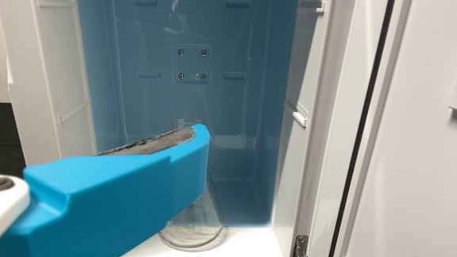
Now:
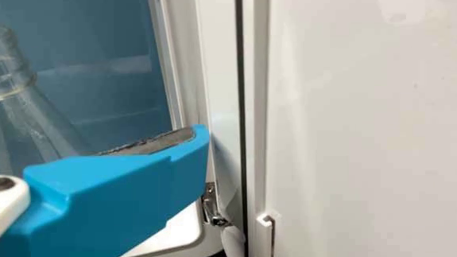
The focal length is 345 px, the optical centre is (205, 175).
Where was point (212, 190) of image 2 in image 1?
[304, 241]
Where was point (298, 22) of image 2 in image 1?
[386, 160]
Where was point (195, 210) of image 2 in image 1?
[287, 252]
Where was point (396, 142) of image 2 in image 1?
[431, 225]
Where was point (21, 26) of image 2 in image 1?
[178, 112]
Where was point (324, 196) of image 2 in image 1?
[388, 251]
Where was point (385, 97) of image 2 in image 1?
[427, 203]
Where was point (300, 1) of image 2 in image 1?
[389, 152]
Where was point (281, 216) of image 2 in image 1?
out of view
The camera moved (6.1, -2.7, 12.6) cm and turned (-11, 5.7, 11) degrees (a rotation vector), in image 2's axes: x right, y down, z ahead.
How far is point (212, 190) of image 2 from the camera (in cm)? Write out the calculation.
In image 1: (304, 241)
Lens distortion: small
Without the rotation = (304, 241) rotated by (11, -5.7, -11) degrees = (271, 158)
Parallax in x = 271 - 212 = 59 px
Pixels from centre = 271 - 205 = 66 px
Depth = (focal length * move right - pixels from centre * move ahead) / parallax = (345 * 6.1 - 66 * 12.6) / 59 = (2104.5 - 831.6) / 59 = 1272.9 / 59 = 21.6 cm
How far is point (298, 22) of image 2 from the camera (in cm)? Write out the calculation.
In image 1: (386, 160)
Lens distortion: small
Without the rotation = (386, 160) rotated by (11, -5.7, -11) degrees = (338, 64)
Parallax in y = 64 - 22 = 42 px
Pixels from centre = 64 - 175 = -111 px
Depth = (focal length * move down - pixels from centre * move ahead) / parallax = (345 * (-2.7) - (-111) * 12.6) / 42 = (-931.5 - (-1398.6)) / 42 = 467.1 / 42 = 11.1 cm
